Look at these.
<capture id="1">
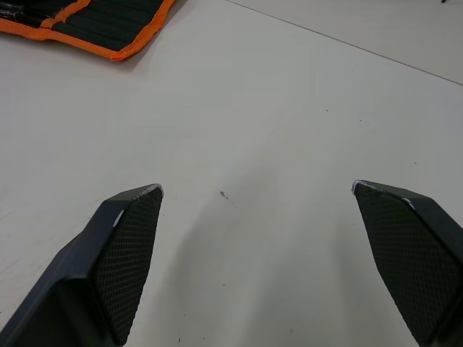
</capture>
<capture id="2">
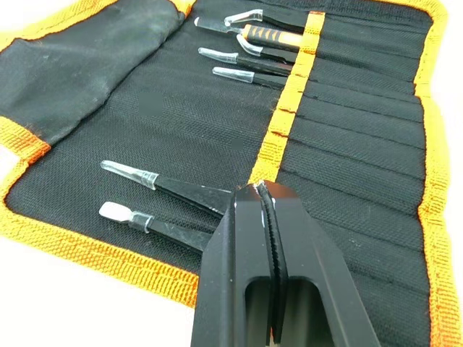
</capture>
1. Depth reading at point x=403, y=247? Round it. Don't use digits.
four inches
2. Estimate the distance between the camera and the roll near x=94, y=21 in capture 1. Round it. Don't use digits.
nine inches
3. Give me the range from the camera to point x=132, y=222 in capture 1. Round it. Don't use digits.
three inches
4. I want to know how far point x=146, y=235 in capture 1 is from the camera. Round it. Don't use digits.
three inches
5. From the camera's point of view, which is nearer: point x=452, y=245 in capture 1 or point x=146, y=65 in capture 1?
point x=452, y=245 in capture 1
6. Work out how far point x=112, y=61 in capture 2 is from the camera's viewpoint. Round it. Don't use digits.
six inches
